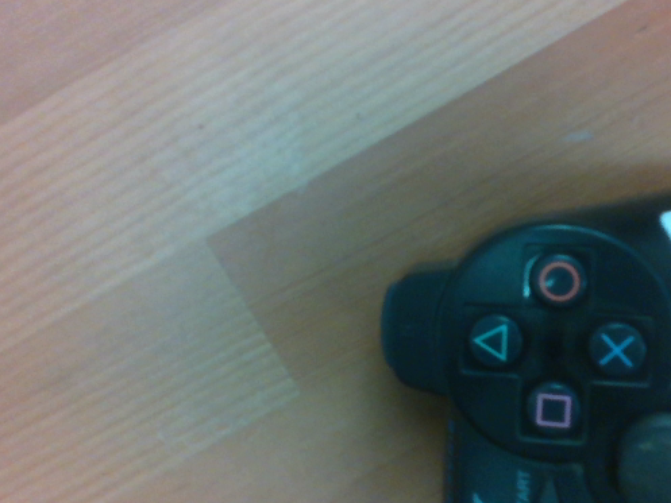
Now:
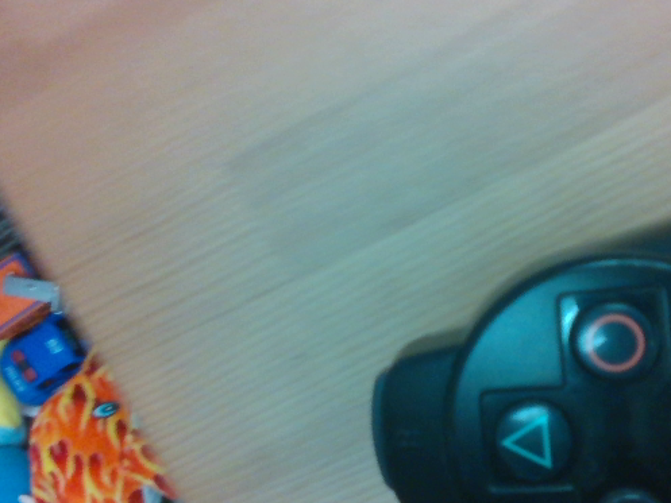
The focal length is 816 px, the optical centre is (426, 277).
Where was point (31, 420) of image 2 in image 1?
out of view
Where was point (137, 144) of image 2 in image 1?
out of view
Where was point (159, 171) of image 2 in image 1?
out of view
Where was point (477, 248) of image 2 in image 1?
[124, 139]
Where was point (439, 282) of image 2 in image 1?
[78, 187]
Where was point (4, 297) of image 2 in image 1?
out of view
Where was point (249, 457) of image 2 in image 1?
out of view
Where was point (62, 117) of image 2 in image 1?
out of view
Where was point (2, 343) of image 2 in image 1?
out of view
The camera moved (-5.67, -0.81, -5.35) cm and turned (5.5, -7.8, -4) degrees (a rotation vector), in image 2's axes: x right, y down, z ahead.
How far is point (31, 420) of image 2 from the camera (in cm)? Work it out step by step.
Same point in image 1: out of view, so can't triangulate
Depth ≈ 74.4 cm
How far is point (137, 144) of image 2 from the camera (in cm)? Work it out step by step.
Same point in image 1: out of view, so can't triangulate
Depth ≈ 25.9 cm
